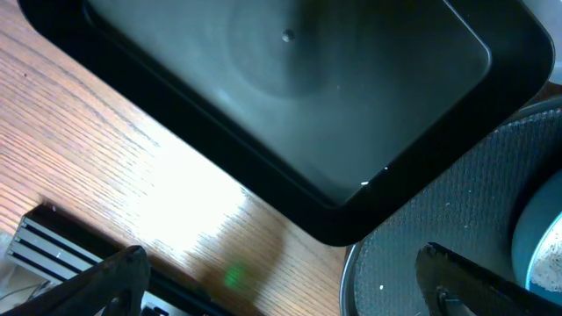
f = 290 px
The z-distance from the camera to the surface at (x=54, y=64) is 21.7 cm.
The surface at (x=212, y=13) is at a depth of 19.6 cm.
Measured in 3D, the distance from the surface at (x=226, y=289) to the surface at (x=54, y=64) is 25.1 cm.
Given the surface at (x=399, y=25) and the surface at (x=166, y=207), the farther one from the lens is the surface at (x=166, y=207).
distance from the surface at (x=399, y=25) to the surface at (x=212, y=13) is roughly 12.9 cm
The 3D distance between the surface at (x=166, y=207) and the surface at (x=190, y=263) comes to 6.6 cm.
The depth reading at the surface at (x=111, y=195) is 26.0 cm.
